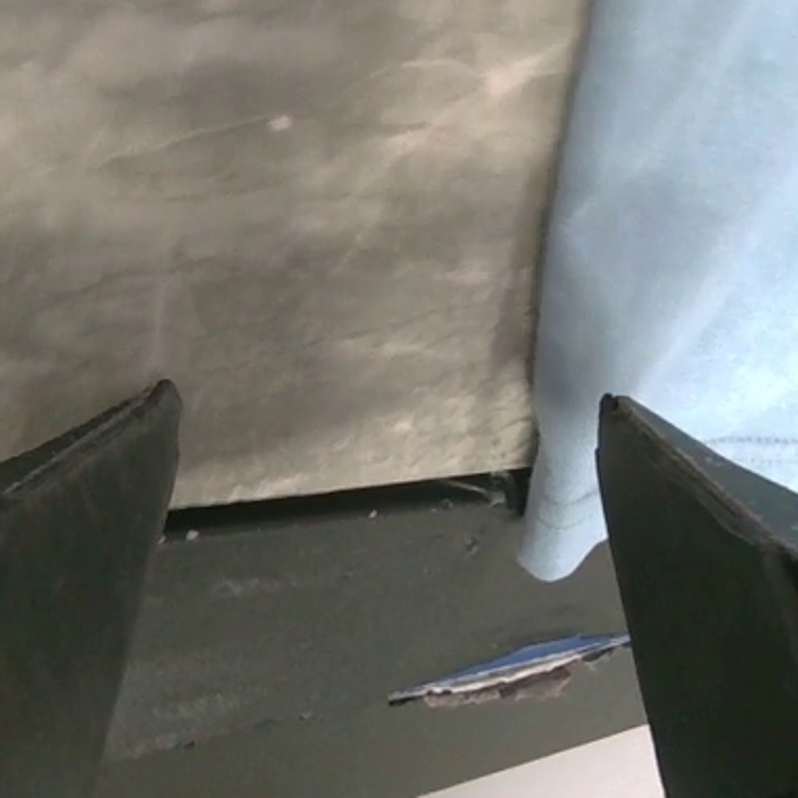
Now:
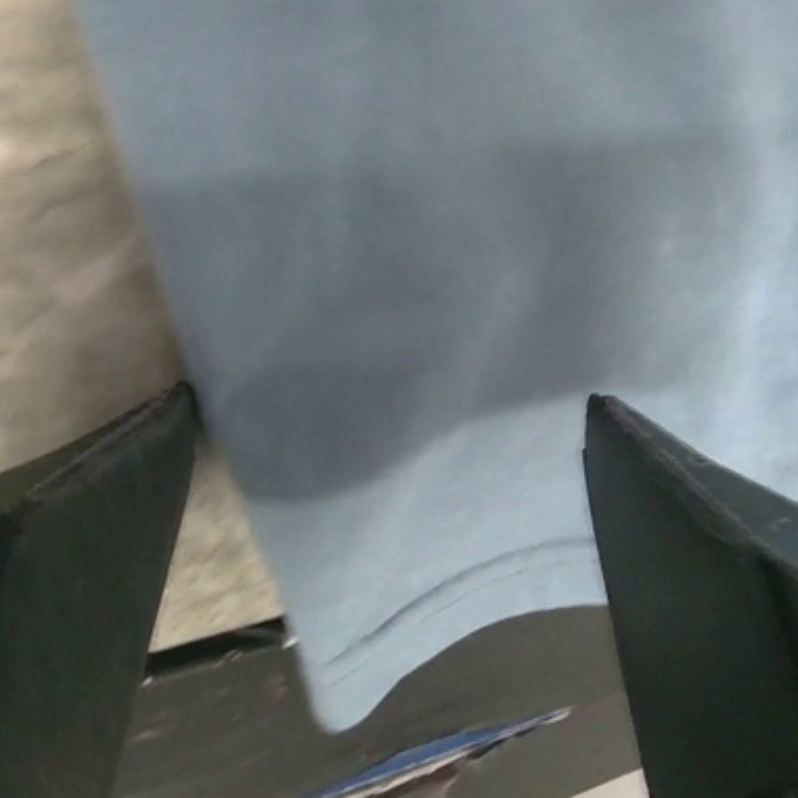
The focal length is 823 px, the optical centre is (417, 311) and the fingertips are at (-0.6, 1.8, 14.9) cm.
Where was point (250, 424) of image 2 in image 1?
[592, 242]
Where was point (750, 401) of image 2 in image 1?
out of view
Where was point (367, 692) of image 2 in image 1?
[581, 546]
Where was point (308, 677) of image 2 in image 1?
[542, 519]
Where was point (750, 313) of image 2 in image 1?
out of view
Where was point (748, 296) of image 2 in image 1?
out of view
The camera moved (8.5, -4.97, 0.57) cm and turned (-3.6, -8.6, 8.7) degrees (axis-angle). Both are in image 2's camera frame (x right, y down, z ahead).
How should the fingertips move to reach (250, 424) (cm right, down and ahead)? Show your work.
Same point in image 1: (592, 242)
Lens distortion: small
Corrected for the turn = (592, 242) rotated by (3.6, 8.6, -8.7) degrees = (711, 149)
Parallax in x = 711 - 250 = 461 px
Pixels from centre = 711 - 417 = 294 px
Depth = (focal length * move right - pixels from centre * move ahead) / parallax = (823 * 8.5 - 294 * 0.57) / 461 = (6995.5 - 167.58) / 461 = 6827.92 / 461 = 14.8 cm
Right of the camera = (x - centre x) * depth / focal length = (250 - 417) * 14.8 / 823 = -3.0 cm
Down from the camera = (y - centre y) * depth / focal length = (424 - 311) * 14.8 / 823 = 2.0 cm
Offset = (right, down, depth) - fingertips = (-3.0, 2.0, 14.8) - (-0.6, 1.8, 14.9) = (-2.4, 0.2, -0.1) cm
Between the fingers? maybe
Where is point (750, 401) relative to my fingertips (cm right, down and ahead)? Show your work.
Same point in image 1: out of view, so can't triangulate
Depth by eye ~ 19.5 cm
Right of the camera = (x - centre x) * depth / focal length = (750 - 417) * 19.5 / 823 = 7.9 cm
Down from the camera = (y - centre y) * depth / focal length = (401 - 311) * 19.5 / 823 = 2.1 cm
Offset = (right, down, depth) - fingertips = (7.9, 2.1, 19.5) - (-0.6, 1.8, 14.9) = (8.5, 0.3, 4.6) cm
Between the fingers? no
